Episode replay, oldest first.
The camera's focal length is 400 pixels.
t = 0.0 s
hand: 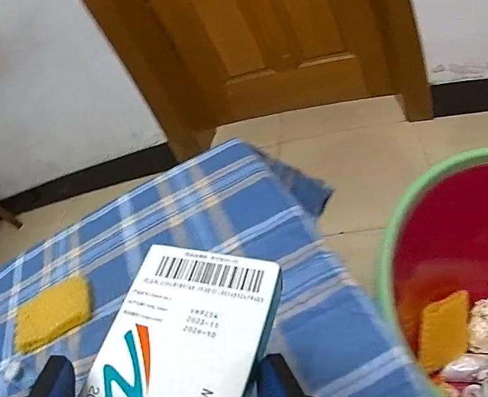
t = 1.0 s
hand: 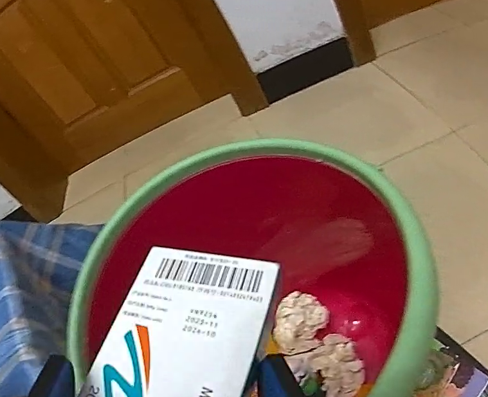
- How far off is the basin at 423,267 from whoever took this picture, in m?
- Around 0.17 m
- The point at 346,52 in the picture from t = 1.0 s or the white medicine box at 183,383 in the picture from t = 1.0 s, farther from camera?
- The point at 346,52 in the picture from t = 1.0 s
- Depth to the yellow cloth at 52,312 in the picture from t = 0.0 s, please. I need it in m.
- Around 0.31 m
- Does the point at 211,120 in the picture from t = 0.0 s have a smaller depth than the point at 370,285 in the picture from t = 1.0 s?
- No
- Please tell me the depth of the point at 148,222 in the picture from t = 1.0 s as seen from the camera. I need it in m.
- Around 0.31 m
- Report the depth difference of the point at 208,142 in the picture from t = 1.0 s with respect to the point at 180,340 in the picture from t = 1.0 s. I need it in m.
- Around 1.24 m
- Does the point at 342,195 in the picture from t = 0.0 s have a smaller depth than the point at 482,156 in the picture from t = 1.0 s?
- No
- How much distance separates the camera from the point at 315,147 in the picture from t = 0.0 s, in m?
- Around 1.37 m
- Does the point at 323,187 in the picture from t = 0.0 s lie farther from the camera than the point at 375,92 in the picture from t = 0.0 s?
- No
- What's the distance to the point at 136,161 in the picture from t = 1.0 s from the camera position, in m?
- Around 1.44 m
